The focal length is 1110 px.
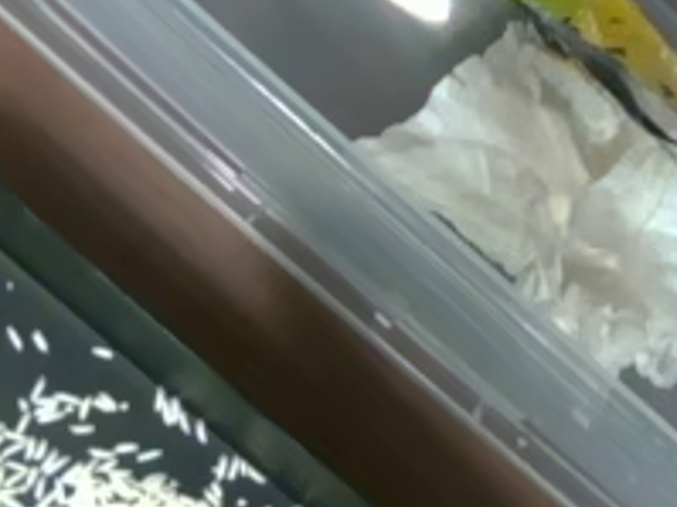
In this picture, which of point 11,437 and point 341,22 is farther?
point 341,22

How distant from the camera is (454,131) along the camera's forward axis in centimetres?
29.5

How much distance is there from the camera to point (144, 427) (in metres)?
0.30

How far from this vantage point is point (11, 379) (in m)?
0.30

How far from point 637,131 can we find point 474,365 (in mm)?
78

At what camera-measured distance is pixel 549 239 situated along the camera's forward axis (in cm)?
29.2

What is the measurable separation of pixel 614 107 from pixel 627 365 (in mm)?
70

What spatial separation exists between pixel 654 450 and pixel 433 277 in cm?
6.5

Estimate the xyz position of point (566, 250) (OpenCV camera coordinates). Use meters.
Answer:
(0.061, -0.001, 0.292)

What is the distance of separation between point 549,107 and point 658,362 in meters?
0.08

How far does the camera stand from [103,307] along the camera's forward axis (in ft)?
0.98

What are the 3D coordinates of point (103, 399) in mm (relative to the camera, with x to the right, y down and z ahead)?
(-61, 38, 299)

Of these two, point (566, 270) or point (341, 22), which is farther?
point (341, 22)

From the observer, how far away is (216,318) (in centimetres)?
31.0

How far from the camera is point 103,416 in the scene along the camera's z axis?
0.30 meters

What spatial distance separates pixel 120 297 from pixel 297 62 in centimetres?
8.6

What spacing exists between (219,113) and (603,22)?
0.11 metres

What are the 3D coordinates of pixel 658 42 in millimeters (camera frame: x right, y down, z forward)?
(94, -62, 316)

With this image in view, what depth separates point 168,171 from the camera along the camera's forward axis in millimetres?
313

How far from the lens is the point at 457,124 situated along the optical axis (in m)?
0.29
